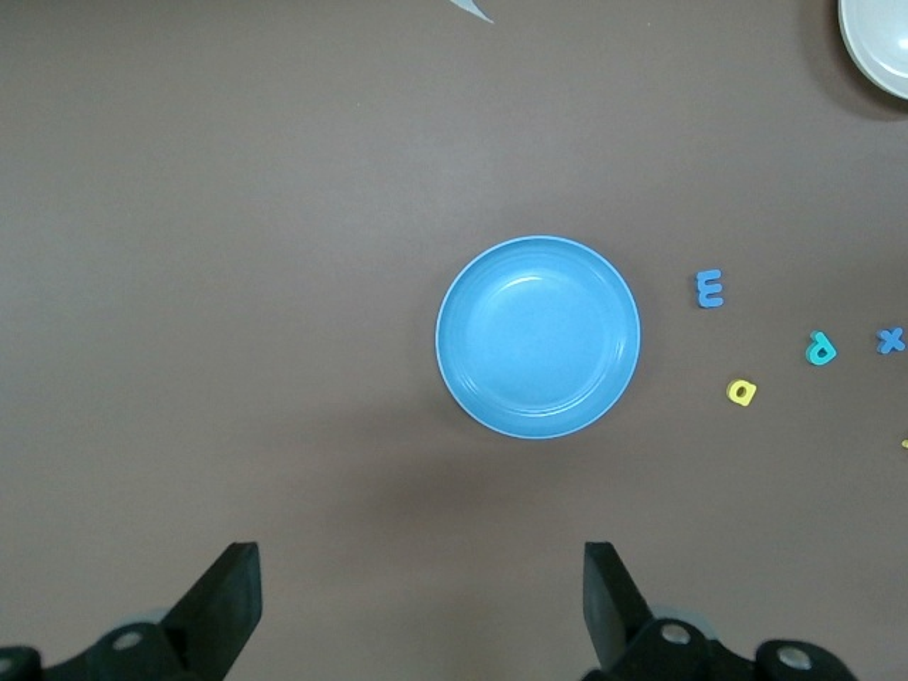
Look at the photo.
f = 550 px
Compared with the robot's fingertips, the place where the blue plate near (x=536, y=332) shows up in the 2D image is higher.
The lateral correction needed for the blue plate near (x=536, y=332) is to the right.
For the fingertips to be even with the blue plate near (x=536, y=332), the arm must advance 38.7 cm.
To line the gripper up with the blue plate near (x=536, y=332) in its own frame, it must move 4.2 cm up.
